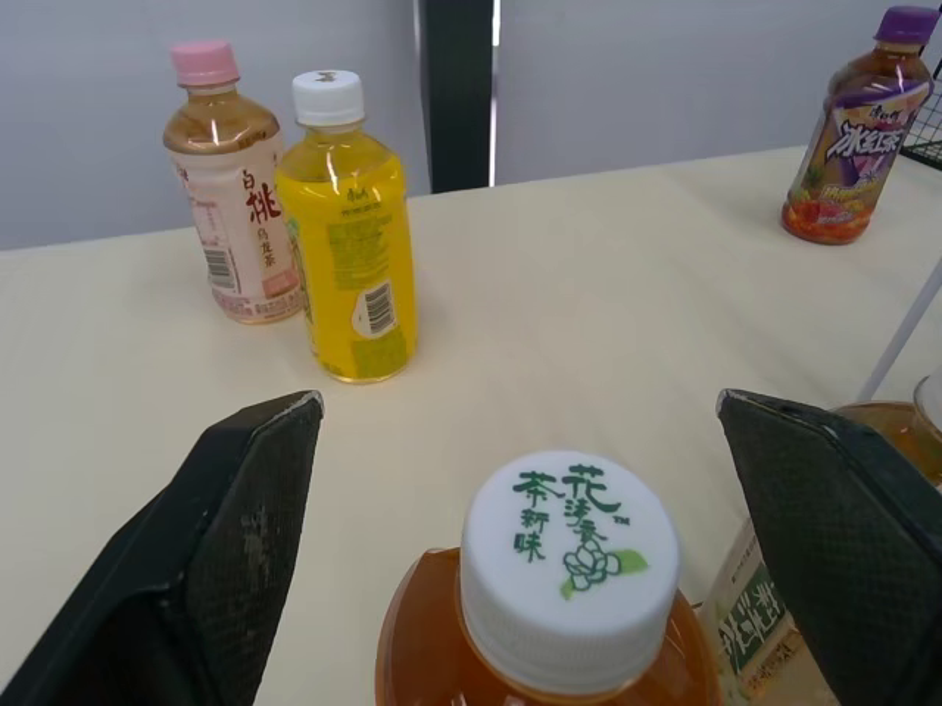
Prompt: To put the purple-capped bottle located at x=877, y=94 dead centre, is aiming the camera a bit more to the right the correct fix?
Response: Yes.

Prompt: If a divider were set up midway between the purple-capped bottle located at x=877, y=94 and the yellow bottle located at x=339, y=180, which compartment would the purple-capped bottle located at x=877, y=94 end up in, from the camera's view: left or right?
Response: Right.

